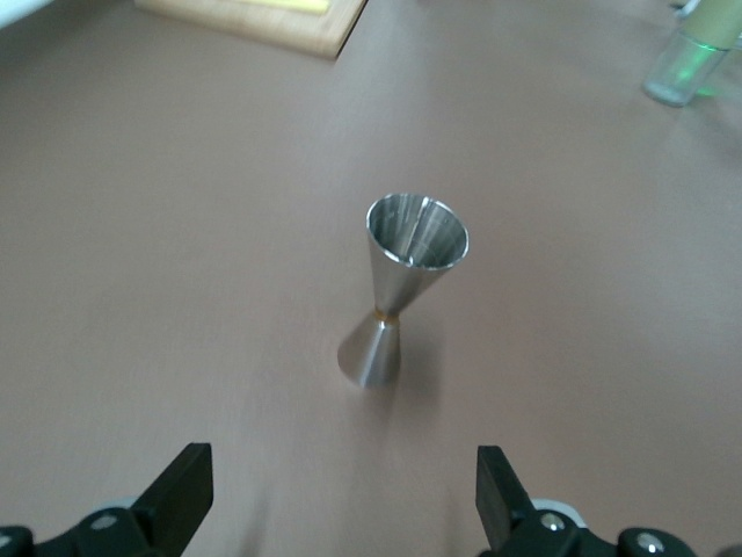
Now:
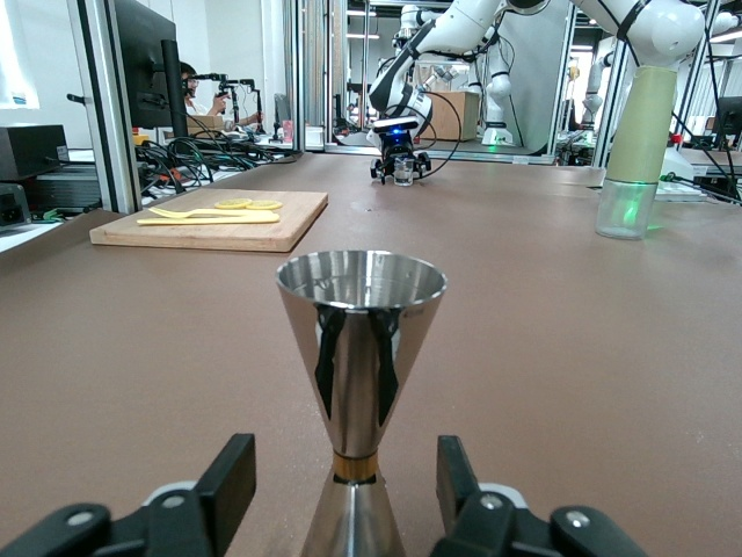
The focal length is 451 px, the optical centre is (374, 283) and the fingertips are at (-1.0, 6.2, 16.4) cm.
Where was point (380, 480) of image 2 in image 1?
[398, 325]
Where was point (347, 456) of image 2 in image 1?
[382, 310]
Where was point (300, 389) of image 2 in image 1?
[343, 220]
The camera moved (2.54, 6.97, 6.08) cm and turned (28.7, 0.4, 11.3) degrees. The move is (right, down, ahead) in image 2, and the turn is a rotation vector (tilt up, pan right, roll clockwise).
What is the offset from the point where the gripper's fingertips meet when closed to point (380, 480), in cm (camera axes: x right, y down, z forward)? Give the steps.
Match in image 1: (398, 325)
Lens distortion: small
With the camera's turn undone = (398, 325) rotated by (-28.7, -0.4, -11.3) degrees = (434, 578)
Parallax in y = 578 - 480 = 98 px
Pixels from centre = 578 - 283 = 295 px
Depth = (focal length * move down - pixels from centre * move ahead) / parallax = (451 * 6.97 - 295 * 6.08) / 98 = (3143.47 - 1793.6) / 98 = 1349.87 / 98 = 13.8 cm
Right of the camera = (x - centre x) * depth / focal length = (380 - 374) * 13.8 / 451 = 0.2 cm
Down from the camera = (y - centre y) * depth / focal length = (480 - 283) * 13.8 / 451 = 6.0 cm
Offset = (right, down, depth) - fingertips = (0.2, 6.0, 13.8) - (-1.0, 6.2, 16.4) = (1.2, -0.2, -2.6) cm
Between the fingers? maybe
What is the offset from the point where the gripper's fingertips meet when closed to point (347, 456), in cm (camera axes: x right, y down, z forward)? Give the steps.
Match in image 1: (382, 310)
Lens distortion: small
With the camera's turn undone = (382, 310) rotated by (-28.7, -0.4, -11.3) degrees = (411, 562)
Parallax in y = 562 - 456 = 106 px
Pixels from centre = 562 - 283 = 279 px
Depth = (focal length * move down - pixels from centre * move ahead) / parallax = (451 * 6.97 - 279 * 6.08) / 106 = (3143.47 - 1696.32) / 106 = 1447.15 / 106 = 13.7 cm
Right of the camera = (x - centre x) * depth / focal length = (347 - 374) * 13.7 / 451 = -0.8 cm
Down from the camera = (y - centre y) * depth / focal length = (456 - 283) * 13.7 / 451 = 5.3 cm
Offset = (right, down, depth) - fingertips = (-0.8, 5.3, 13.7) - (-1.0, 6.2, 16.4) = (0.2, -0.9, -2.7) cm
Between the fingers? maybe
